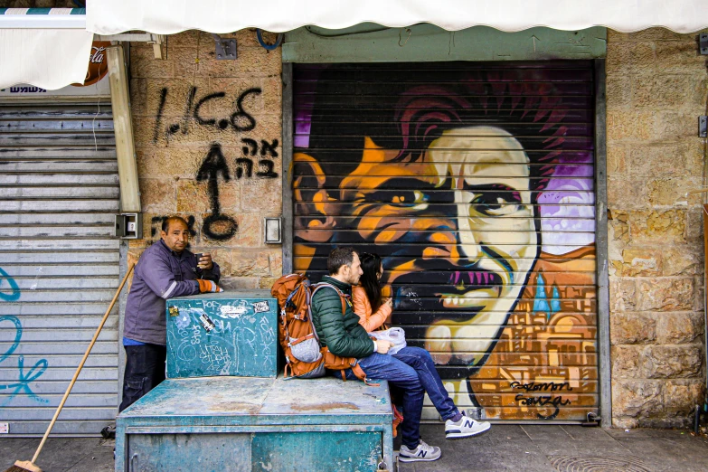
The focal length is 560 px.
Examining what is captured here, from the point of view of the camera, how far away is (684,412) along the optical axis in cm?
506

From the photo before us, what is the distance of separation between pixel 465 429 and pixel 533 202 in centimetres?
217

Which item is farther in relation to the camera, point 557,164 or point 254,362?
point 557,164

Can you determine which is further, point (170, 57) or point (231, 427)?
point (170, 57)

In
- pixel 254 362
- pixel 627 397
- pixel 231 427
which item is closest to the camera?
pixel 231 427

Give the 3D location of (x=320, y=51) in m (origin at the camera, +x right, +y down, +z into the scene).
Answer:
(-0.31, -1.71, 5.19)

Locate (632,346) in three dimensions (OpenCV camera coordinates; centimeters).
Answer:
(253, 101, 509)

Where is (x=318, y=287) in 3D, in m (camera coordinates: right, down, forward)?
(-0.25, 0.37, 4.01)

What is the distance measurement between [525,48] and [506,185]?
127 centimetres

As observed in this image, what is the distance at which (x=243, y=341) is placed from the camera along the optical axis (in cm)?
404

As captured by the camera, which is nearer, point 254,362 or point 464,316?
point 254,362

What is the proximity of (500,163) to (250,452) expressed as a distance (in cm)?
340

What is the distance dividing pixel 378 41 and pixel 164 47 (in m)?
1.98

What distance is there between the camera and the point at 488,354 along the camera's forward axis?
518 cm

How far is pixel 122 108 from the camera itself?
4922 mm

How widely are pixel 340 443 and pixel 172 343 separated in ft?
4.88

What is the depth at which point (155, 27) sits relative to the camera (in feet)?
12.6

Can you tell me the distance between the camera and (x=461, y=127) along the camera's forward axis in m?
5.25

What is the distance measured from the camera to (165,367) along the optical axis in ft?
13.6

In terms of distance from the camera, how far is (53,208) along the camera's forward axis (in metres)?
5.20

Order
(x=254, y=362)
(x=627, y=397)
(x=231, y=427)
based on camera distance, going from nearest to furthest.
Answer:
(x=231, y=427) → (x=254, y=362) → (x=627, y=397)

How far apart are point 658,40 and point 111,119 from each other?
5085mm

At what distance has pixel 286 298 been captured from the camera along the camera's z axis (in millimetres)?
4098
